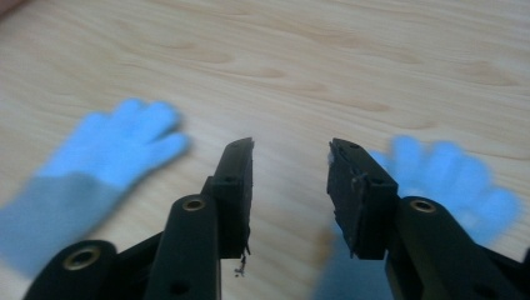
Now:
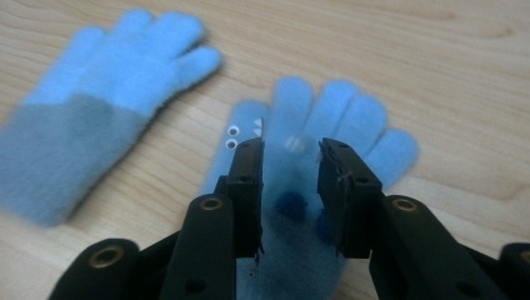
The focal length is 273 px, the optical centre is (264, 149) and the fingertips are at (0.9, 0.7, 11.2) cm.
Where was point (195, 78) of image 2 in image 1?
[165, 158]
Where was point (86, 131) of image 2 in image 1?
[73, 202]
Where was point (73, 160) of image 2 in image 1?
[60, 225]
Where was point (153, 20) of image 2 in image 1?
[141, 109]
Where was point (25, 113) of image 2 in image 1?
[31, 184]
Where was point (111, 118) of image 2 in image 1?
[93, 191]
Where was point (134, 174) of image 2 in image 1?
[107, 237]
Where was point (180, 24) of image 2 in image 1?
[160, 113]
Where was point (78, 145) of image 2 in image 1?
[65, 213]
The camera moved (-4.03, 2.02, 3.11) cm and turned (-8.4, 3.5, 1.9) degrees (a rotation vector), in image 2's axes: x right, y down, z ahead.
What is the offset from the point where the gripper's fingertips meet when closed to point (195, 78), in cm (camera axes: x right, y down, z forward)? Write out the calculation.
Same point in image 1: (165, 158)
Lens distortion: small
Corrected for the turn = (165, 158) rotated by (8.4, -3.5, -1.9) degrees = (145, 121)
Shift in x = 145 - 195 = -50 px
Pixels from centre = 145 - 264 = -119 px
Depth = (focal length · move right - pixels from centre · move ahead) / shift = (273 · (-4.03) - (-119) · 3.11) / (-50) = (-1100.19 - (-370.09)) / (-50) = -730.1 / (-50) = 14.6 cm
Right of the camera = (x - centre x) · depth / focal length = (195 - 264) · 14.6 / 273 = -3.7 cm
Down from the camera = (y - centre y) · depth / focal length = (78 - 149) · 14.6 / 273 = -3.8 cm
Offset = (right, down, depth) - fingertips = (-3.7, -3.8, 14.6) - (0.9, 0.7, 11.2) = (-4.6, -4.5, 3.4) cm
Between the fingers? no
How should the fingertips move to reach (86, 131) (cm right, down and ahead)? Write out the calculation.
Same point in image 1: (73, 202)
Lens distortion: small
Corrected for the turn = (73, 202) rotated by (8.4, -3.5, -1.9) degrees = (52, 169)
Shift in y = 169 - 131 = 38 px
Pixels from centre = 169 - 149 = 20 px
Depth = (focal length · move down - pixels from centre · move ahead) / shift = (273 · 2.02 - 20 · 3.11) / 38 = (551.46 - 62.2) / 38 = 489.26 / 38 = 12.9 cm
Right of the camera = (x - centre x) · depth / focal length = (86 - 264) · 12.9 / 273 = -8.4 cm
Down from the camera = (y - centre y) · depth / focal length = (131 - 149) · 12.9 / 273 = -0.9 cm
Offset = (right, down, depth) - fingertips = (-8.4, -0.9, 12.9) - (0.9, 0.7, 11.2) = (-9.3, -1.6, 1.7) cm
Between the fingers? no
